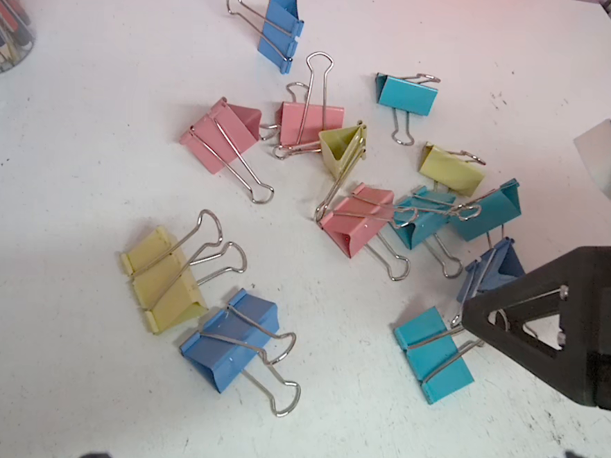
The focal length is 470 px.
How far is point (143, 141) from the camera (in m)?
0.326
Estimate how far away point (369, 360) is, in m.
0.305
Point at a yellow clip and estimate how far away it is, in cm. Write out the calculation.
Position in the image: (453, 170)
Edges: (422, 153), (481, 182)
Apparent span = √((481 - 422)² + (182 - 153)²) = 66 px
Real span ≈ 5.5 cm
Depth = focal length × real span / apparent span = 470 × 5.5 / 66 = 39.2 cm
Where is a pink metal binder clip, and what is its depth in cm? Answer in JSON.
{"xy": [217, 138], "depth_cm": 31.1}
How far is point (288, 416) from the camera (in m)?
0.272
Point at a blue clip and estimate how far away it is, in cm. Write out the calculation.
Position in the image: (499, 205)
Edges: (455, 229), (518, 196)
Apparent span = √((518 - 455)² + (229 - 196)²) = 71 px
Real span ≈ 5.2 cm
Depth = focal length × real span / apparent span = 470 × 5.2 / 71 = 34.4 cm
